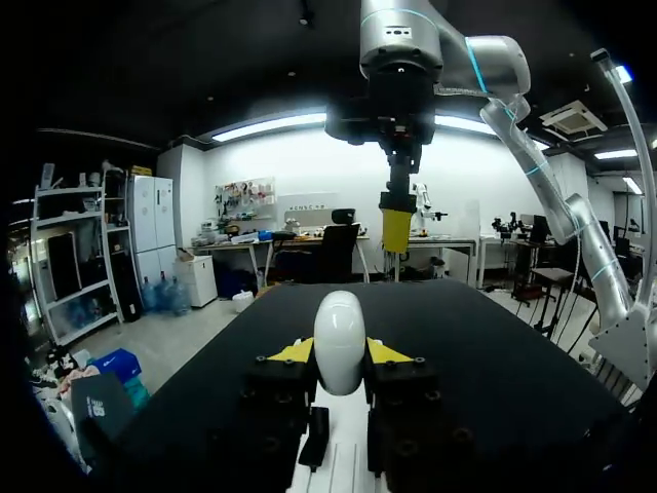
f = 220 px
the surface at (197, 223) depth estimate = 3.05 m
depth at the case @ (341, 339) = 0.09 m
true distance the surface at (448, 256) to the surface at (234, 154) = 3.92 m
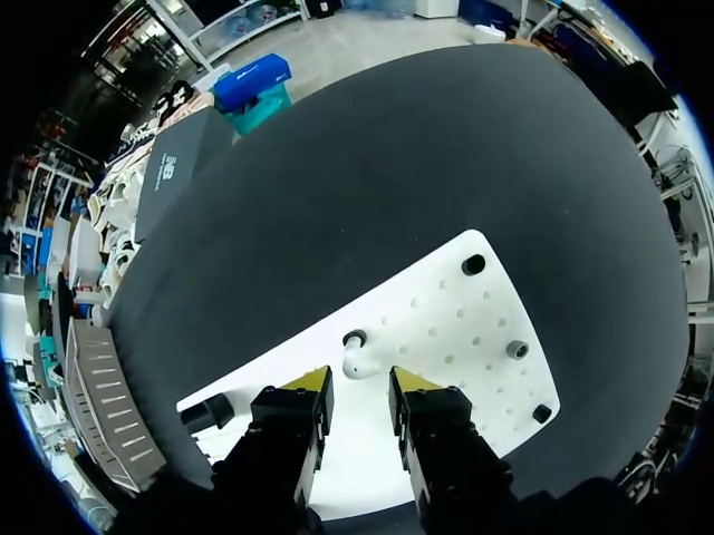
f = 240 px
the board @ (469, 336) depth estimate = 0.13 m
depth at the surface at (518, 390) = 0.12 m
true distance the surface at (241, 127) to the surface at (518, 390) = 1.10 m
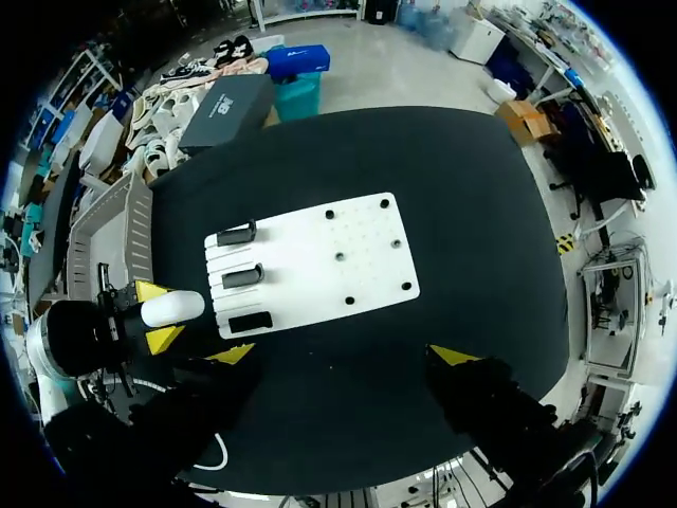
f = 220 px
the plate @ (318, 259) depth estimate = 0.30 m
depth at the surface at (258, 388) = 0.29 m
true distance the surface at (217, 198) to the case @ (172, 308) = 0.26 m
